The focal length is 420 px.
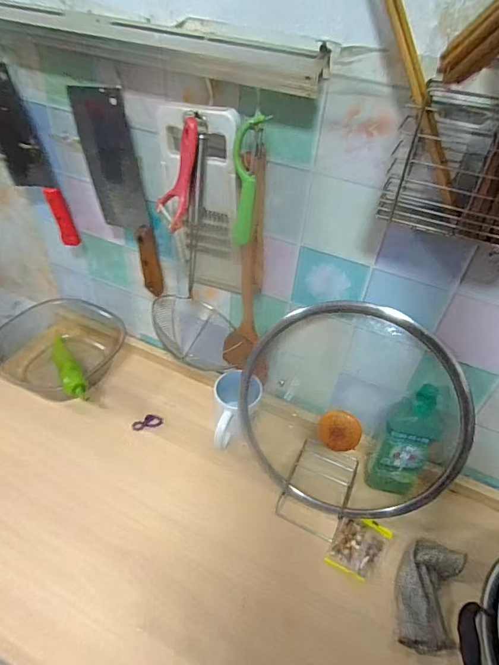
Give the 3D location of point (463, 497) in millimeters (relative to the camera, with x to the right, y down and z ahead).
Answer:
(337, 261, 664)

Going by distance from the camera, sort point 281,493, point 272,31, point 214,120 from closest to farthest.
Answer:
point 272,31 → point 214,120 → point 281,493

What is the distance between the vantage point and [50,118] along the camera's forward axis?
0.622 meters

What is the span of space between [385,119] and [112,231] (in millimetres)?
461

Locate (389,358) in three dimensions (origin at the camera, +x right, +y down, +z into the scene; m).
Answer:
(0.199, 0.037, 0.599)

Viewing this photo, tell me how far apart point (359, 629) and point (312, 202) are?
1.849 feet

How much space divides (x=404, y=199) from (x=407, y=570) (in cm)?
49.0

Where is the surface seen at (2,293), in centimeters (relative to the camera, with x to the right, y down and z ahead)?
(-58.5, -9.2, 99.7)

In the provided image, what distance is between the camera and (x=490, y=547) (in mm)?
624

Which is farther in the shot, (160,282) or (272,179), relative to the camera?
(160,282)

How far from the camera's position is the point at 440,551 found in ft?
1.932

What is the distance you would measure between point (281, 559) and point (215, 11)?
0.690m

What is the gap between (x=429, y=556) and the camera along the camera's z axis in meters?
0.586

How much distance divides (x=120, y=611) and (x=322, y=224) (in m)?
0.563

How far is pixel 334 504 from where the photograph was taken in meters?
0.643

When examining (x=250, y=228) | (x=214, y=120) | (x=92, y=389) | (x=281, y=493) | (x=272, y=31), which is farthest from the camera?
(x=92, y=389)

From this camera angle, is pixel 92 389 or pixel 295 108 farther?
pixel 92 389

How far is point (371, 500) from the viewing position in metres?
0.674

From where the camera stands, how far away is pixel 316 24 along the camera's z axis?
1.339 ft

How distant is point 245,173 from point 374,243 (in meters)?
0.176

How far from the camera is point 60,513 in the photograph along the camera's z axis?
24.69 inches

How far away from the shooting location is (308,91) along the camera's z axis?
414 mm

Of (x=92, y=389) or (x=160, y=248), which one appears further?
(x=92, y=389)
